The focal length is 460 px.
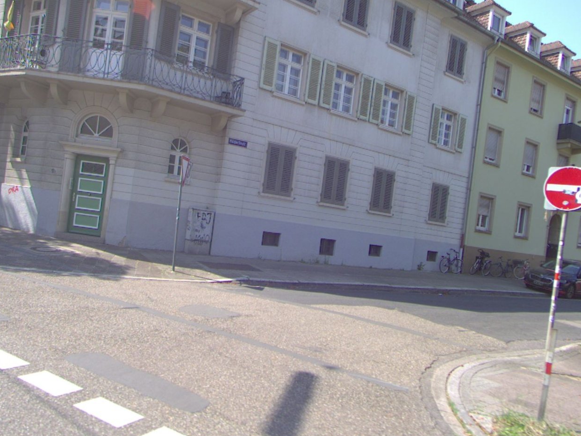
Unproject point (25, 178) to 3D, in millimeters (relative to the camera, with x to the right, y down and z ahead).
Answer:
(-8106, -1158, 13736)

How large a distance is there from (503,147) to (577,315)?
491 inches

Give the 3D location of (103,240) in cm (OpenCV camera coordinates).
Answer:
(-550, 64, 1328)

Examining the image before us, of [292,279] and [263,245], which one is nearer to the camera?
[292,279]

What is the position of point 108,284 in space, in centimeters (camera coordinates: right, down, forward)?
(-355, 124, 884)

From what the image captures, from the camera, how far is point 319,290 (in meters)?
12.0

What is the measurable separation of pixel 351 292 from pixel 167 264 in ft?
16.0

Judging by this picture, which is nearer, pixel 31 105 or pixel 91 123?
pixel 31 105

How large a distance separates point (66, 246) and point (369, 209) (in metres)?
11.3

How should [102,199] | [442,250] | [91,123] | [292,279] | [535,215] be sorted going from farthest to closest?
1. [535,215]
2. [442,250]
3. [91,123]
4. [102,199]
5. [292,279]

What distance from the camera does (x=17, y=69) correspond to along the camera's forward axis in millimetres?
14284

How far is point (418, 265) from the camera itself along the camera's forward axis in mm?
20928

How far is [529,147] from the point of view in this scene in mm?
25736

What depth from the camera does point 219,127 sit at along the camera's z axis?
14.3 metres

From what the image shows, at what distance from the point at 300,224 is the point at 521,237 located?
14.9 meters

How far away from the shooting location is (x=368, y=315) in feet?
29.2

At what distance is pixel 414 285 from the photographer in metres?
15.6

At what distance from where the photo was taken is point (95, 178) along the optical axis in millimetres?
13615

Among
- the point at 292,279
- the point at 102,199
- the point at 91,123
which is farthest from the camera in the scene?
the point at 91,123

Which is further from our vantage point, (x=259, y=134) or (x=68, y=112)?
(x=259, y=134)

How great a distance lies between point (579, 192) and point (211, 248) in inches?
414

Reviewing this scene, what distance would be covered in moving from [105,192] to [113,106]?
2460 mm

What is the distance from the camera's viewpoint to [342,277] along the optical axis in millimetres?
14590
